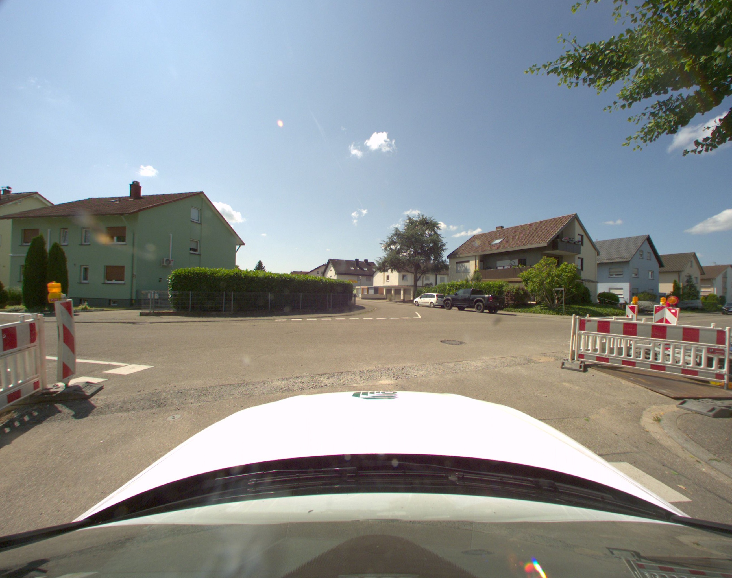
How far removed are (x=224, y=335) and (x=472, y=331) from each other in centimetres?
827

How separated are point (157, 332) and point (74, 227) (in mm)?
19544

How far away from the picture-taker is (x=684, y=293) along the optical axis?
39386 mm

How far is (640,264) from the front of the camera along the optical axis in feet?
127

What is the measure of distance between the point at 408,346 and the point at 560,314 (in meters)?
20.7

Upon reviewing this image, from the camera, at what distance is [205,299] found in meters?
14.6

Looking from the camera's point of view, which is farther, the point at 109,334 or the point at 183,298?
the point at 183,298

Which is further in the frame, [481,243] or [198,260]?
[481,243]

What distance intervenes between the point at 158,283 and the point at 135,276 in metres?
1.68

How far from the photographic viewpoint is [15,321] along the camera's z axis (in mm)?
3711

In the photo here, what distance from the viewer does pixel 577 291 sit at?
75.7ft

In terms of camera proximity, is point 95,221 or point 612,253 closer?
point 95,221

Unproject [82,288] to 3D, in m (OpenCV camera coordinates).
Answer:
(-20.86, 0.08, 19.77)

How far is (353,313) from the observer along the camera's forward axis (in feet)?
63.0

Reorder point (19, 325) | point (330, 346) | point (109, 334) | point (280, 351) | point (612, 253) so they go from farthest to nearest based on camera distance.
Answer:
point (612, 253) → point (109, 334) → point (330, 346) → point (280, 351) → point (19, 325)

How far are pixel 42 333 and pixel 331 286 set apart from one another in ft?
56.2

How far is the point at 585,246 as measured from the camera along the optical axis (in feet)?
103

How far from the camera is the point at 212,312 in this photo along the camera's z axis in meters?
14.4

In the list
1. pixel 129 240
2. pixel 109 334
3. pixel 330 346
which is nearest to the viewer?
pixel 330 346

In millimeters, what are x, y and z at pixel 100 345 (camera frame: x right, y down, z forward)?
(-6382, 1355, 6461)

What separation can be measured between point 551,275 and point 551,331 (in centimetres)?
1484

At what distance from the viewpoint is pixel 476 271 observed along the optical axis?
3109 cm

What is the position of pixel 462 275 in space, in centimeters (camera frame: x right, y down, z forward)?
(1254, -163, 3756)
